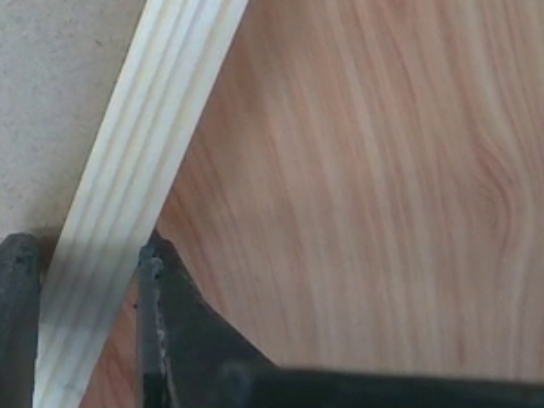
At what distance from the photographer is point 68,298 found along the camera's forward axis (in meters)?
0.141

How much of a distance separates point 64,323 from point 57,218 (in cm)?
2.0

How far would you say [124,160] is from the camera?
13.2 centimetres

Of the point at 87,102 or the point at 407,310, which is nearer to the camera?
the point at 87,102

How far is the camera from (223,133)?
0.474ft

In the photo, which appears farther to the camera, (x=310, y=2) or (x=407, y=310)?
(x=407, y=310)

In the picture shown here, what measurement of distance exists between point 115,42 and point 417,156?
58 mm

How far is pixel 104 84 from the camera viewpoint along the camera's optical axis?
13.5cm

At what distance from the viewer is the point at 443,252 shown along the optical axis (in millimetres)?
154

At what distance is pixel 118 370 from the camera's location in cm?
16.3

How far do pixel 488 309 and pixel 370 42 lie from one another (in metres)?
0.057

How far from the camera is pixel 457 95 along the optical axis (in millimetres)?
143

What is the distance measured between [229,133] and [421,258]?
43 mm

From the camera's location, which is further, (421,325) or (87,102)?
(421,325)

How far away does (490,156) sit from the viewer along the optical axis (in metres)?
0.147

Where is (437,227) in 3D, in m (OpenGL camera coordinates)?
(0.029, -0.004, -0.152)

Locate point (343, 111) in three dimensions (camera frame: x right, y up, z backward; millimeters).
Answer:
(12, 17, -143)

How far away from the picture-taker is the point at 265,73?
0.460ft

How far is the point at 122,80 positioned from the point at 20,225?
0.040 m

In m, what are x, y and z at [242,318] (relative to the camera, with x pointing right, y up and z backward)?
(-0.007, -0.023, -0.160)

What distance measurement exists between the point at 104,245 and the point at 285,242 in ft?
0.117
